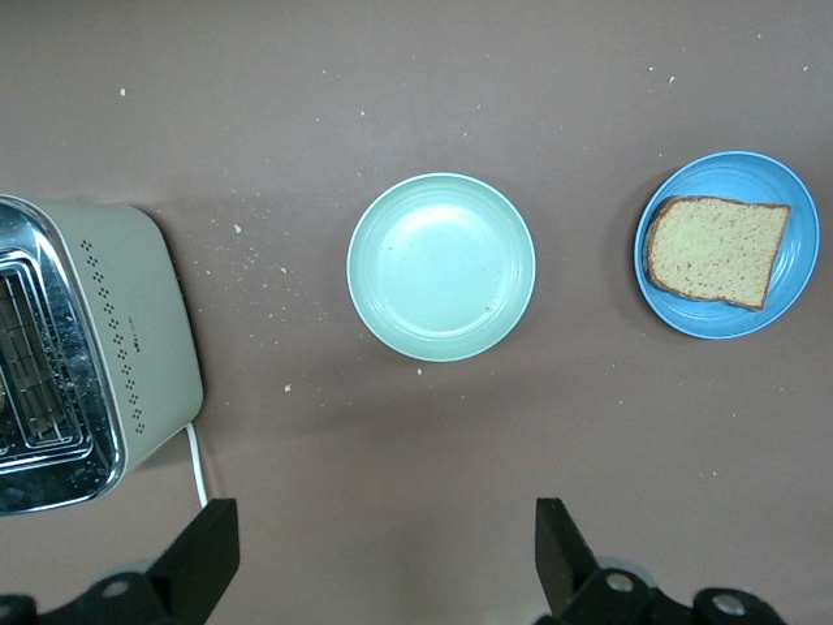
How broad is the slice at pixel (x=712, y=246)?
Edge to edge, the slice at pixel (x=712, y=246) spans 13.6 cm.
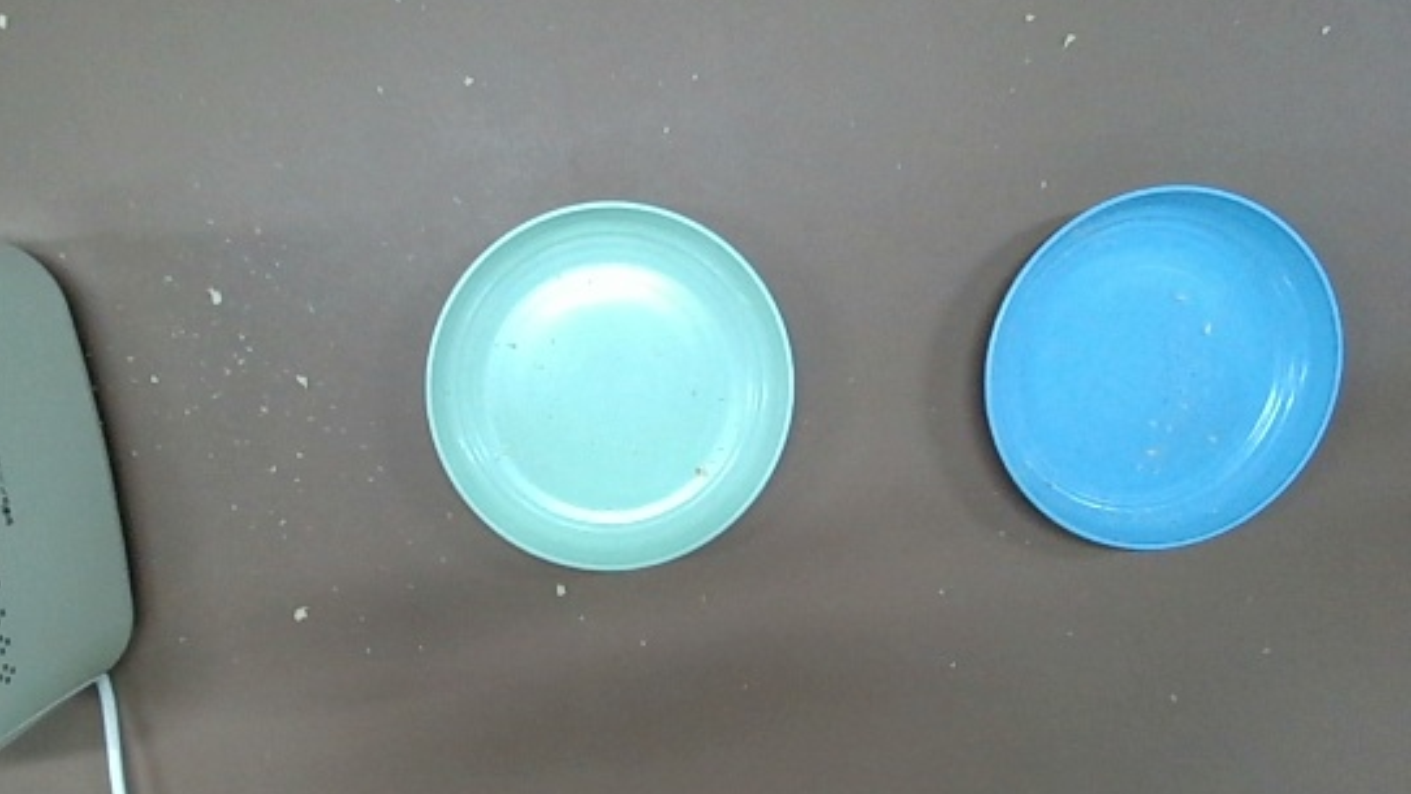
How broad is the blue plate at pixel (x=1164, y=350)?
Edge to edge, the blue plate at pixel (x=1164, y=350) spans 19.9 cm.
